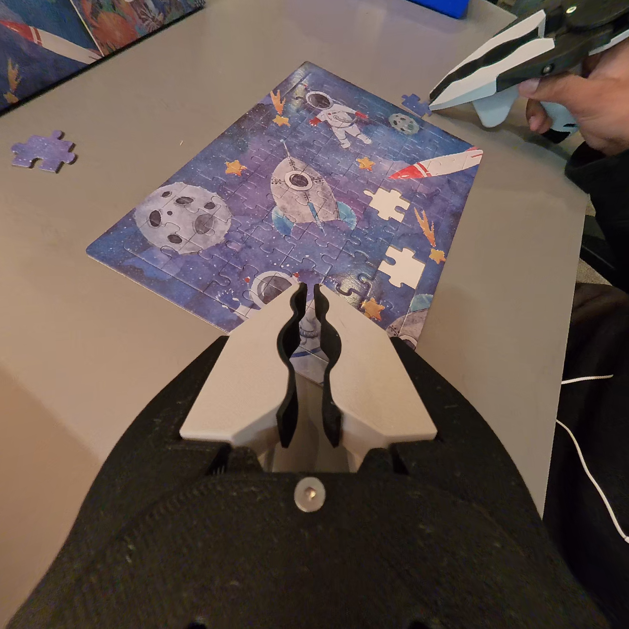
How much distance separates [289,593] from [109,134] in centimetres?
28.9

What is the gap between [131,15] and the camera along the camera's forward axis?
0.784ft

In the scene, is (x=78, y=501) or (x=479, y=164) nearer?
(x=78, y=501)

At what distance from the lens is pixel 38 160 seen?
18.4 centimetres

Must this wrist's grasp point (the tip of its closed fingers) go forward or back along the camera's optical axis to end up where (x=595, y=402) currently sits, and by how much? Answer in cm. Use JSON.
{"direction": "forward", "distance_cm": 2.5}

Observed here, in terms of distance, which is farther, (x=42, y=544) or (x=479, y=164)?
(x=479, y=164)

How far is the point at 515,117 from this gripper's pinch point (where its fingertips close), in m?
0.370

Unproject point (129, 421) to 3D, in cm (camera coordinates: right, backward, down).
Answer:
(-9.5, -13.5, 5.5)

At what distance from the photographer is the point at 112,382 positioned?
0.461 ft

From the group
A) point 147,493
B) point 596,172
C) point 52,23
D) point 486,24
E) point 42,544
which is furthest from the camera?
point 486,24

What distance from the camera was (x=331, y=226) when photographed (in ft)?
0.677

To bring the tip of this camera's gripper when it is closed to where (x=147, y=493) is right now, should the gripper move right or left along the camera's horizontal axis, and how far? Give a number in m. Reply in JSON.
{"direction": "left", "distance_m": 0.034}

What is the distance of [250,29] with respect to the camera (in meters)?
0.293

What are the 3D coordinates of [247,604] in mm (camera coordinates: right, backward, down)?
(-10, -38, 42)

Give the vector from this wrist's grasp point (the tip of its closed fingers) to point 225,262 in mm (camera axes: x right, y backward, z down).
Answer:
(-60, -26, -21)

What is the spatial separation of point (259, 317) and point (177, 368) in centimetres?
7.5

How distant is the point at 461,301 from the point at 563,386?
96 mm

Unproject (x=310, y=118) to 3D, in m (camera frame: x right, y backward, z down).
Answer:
(-0.004, -0.252, -0.187)

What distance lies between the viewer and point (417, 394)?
0.245ft

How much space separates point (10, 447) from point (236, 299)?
12.6 cm

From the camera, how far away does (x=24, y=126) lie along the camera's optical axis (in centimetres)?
19.3

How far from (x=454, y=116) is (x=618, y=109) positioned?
0.439ft

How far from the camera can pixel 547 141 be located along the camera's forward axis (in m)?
0.311

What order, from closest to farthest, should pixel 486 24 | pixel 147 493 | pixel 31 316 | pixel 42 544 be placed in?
pixel 147 493 < pixel 42 544 < pixel 31 316 < pixel 486 24

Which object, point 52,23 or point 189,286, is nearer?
point 189,286

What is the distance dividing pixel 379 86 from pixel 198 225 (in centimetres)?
26.8

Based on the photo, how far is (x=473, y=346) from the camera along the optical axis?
7.39 inches
